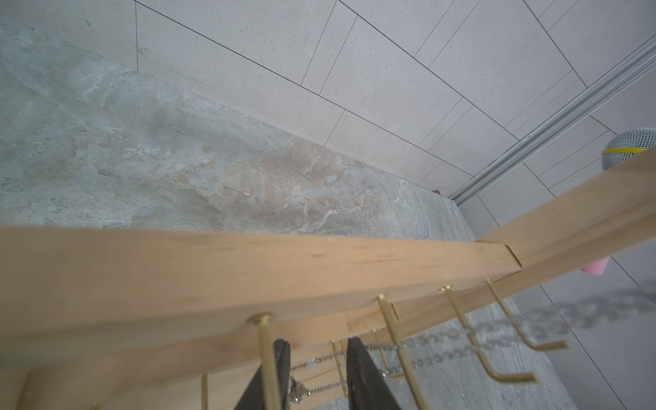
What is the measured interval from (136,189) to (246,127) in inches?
6.84

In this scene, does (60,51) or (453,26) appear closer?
(60,51)

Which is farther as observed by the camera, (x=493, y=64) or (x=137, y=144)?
(x=493, y=64)

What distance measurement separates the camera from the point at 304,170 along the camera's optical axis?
361 millimetres

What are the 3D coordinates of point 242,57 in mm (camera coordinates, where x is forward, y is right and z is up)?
(367, -122, 235)

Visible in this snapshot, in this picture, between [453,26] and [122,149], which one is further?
[453,26]

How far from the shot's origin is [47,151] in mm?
202

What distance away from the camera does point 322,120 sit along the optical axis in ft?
1.493

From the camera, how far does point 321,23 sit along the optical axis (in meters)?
0.345

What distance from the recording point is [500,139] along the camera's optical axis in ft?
1.780

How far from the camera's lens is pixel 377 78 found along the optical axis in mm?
411

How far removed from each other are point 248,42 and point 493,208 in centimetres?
66.0

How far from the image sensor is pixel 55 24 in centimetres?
27.5

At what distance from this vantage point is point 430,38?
372 millimetres

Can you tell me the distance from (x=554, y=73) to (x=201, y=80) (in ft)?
2.099

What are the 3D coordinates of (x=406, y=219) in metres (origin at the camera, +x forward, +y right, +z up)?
(0.431, 0.165, -0.008)

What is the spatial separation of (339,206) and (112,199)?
26.3cm
